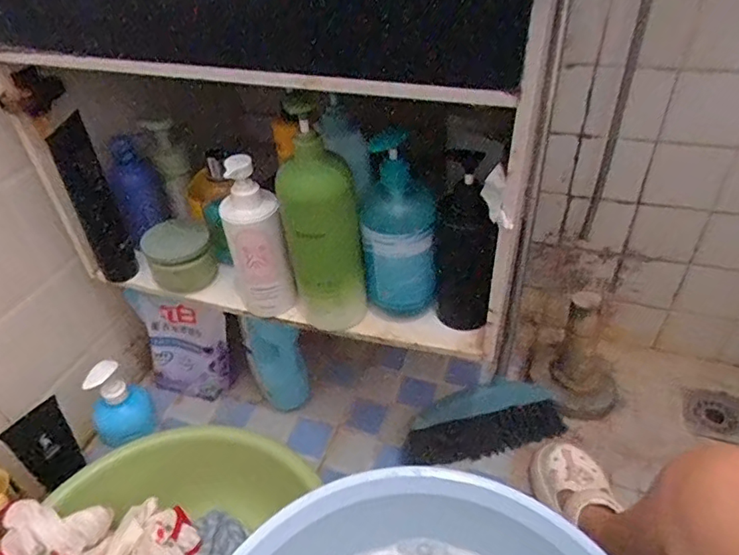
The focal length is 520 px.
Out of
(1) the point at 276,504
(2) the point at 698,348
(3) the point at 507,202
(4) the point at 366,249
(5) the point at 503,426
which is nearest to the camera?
(3) the point at 507,202

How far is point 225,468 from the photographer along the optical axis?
2.501ft

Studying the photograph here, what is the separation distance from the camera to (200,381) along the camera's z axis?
95.3cm

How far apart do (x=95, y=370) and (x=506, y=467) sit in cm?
68.9

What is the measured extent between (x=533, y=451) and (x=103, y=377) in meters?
0.71

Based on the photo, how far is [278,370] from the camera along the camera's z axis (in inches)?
36.39

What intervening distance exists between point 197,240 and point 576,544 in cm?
53.5

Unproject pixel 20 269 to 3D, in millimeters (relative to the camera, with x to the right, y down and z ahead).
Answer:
(-487, -12, 732)

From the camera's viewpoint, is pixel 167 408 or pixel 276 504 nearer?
pixel 276 504

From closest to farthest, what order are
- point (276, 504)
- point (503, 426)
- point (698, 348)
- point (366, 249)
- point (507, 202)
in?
point (507, 202)
point (366, 249)
point (276, 504)
point (503, 426)
point (698, 348)

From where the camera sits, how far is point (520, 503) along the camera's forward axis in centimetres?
49.0

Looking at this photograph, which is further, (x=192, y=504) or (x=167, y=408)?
(x=167, y=408)

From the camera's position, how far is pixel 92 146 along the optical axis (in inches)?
25.38

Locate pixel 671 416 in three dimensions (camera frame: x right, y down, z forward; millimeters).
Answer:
(563, 259, 976)

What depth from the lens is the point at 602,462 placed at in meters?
0.92

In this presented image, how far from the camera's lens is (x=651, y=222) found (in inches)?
38.37

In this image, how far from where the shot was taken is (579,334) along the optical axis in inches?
36.61

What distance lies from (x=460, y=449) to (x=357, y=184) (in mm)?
558

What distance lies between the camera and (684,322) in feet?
3.43

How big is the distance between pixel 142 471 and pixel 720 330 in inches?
42.38

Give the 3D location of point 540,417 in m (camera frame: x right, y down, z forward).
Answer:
(0.301, 0.246, 0.923)

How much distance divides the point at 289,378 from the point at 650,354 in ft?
2.43

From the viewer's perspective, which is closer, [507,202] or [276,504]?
[507,202]
